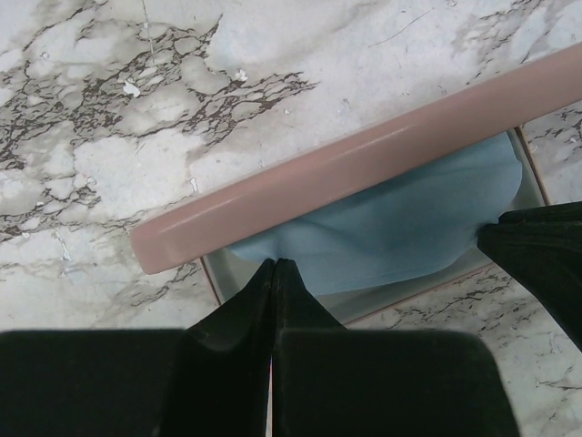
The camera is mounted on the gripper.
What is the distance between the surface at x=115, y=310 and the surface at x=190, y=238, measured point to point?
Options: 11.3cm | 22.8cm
11.3cm
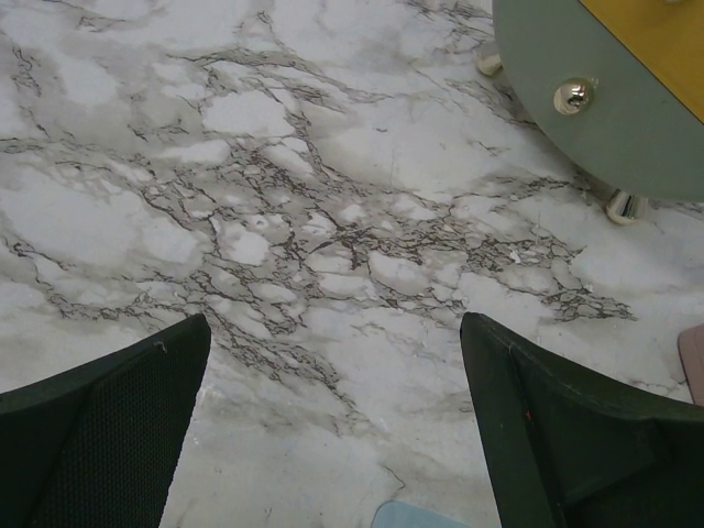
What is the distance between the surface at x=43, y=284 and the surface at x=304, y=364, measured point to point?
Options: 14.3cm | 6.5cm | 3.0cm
14.3cm
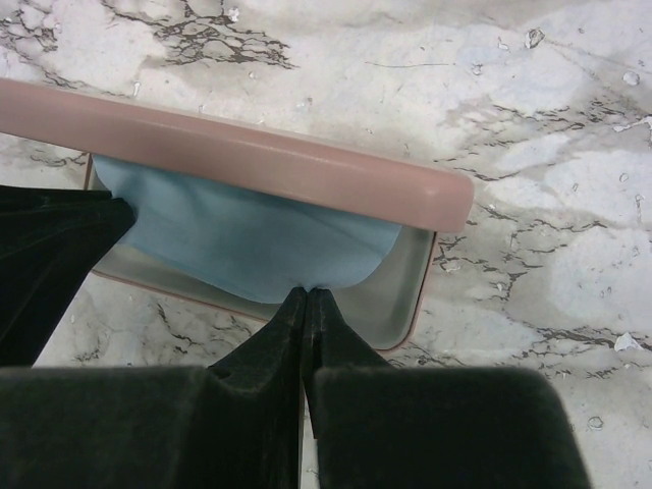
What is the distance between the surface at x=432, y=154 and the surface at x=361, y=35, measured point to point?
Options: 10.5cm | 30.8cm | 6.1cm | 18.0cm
6.1cm
